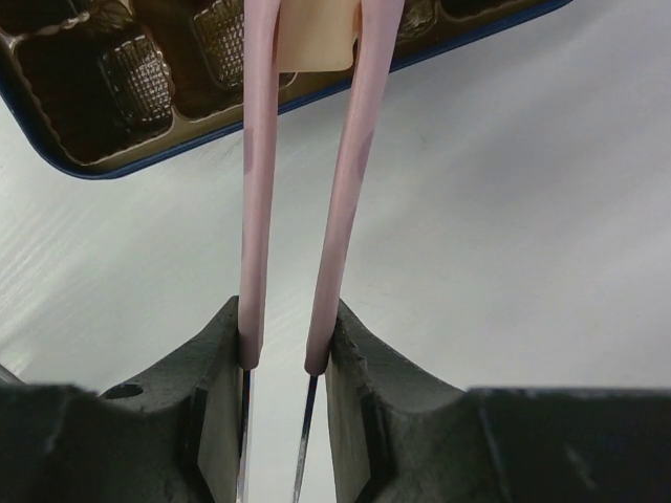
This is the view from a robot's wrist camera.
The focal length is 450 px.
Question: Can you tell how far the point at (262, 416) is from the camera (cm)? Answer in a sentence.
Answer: That's 26.3cm.

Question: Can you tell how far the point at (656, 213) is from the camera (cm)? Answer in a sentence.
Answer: That's 21.6cm.

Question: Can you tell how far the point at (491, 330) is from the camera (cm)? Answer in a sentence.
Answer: That's 24.1cm.

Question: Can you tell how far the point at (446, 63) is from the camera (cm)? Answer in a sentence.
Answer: That's 18.7cm.

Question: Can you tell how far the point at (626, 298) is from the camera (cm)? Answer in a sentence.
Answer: That's 23.4cm.

